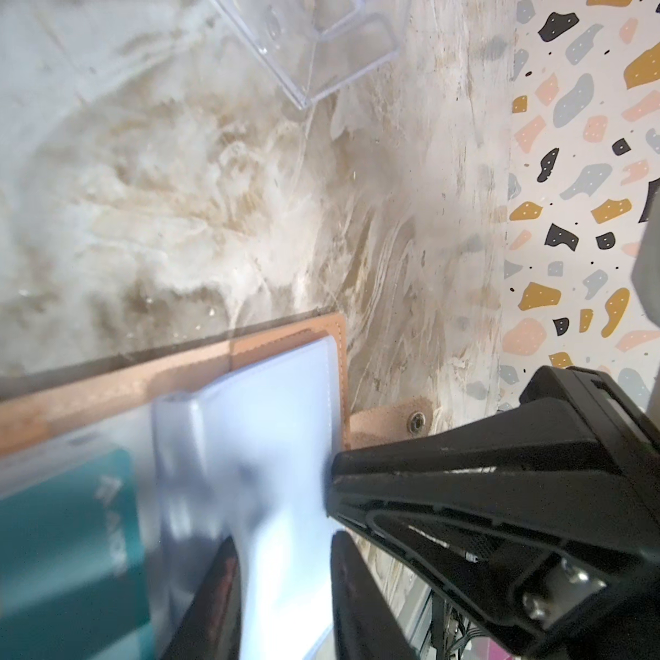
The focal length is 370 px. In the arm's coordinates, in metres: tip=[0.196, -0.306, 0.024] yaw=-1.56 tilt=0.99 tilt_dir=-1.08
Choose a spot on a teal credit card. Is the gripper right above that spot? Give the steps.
Teal credit card: at (23, 581)
Spot straight below the gripper: (251, 547)
Offset right in the picture ~ -0.053 m
Offset up in the picture ~ 0.022 m (measured in the arm's xy plane; from this camera angle, the point appears below the landing spot)
Picture right, in the arm's axes = (cos(yaw), sin(yaw)) = (cos(-1.56), sin(-1.56)) = (0.011, -1.000)
Picture up, in the arm's axes = (-sin(yaw), cos(yaw)) = (1.000, 0.011)
Move = offset right * picture right + offset up * picture up = -0.053 * (0.011, -1.000) + 0.022 * (1.000, 0.011) = (0.021, 0.053) m
Goal = tip + move = (0.196, -0.306) + (0.021, 0.053) = (0.217, -0.253) m
Length of the move = sqrt(0.021**2 + 0.053**2) = 0.057 m
Lined up (within 0.02 m)? 0.057 >= 0.02, so no
